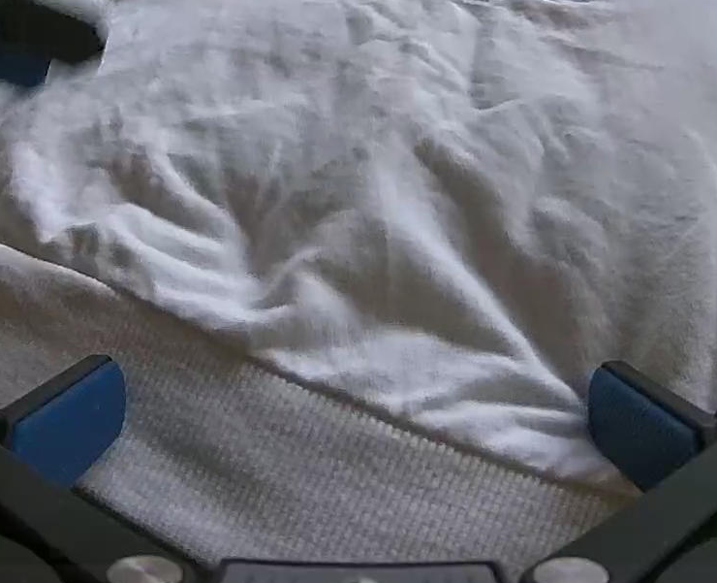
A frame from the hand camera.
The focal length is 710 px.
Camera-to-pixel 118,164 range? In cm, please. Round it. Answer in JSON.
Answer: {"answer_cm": 20}
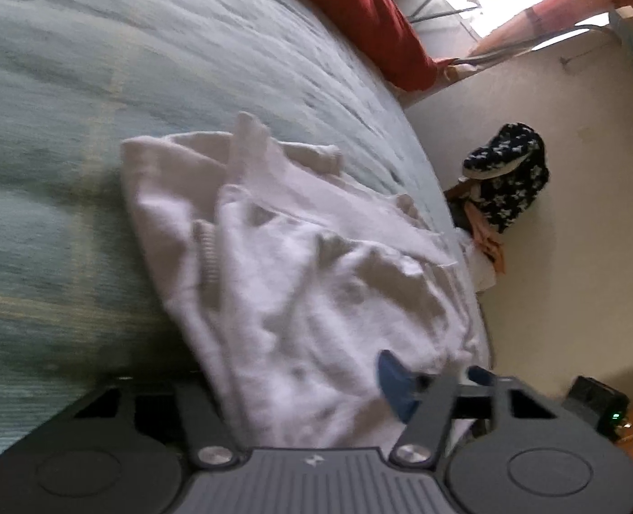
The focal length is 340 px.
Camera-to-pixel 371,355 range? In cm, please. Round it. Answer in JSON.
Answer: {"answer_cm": 18}
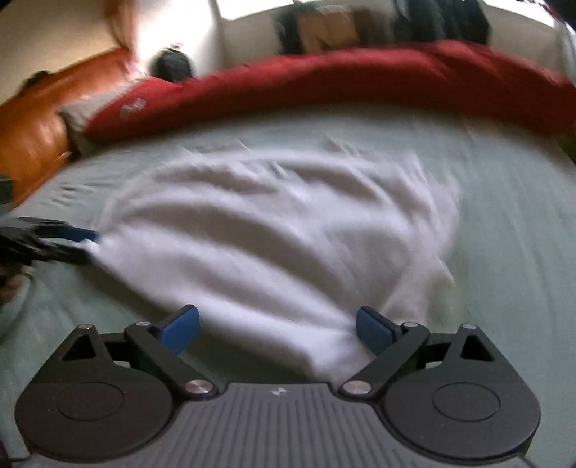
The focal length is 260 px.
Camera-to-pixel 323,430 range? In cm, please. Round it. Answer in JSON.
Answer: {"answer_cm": 4}
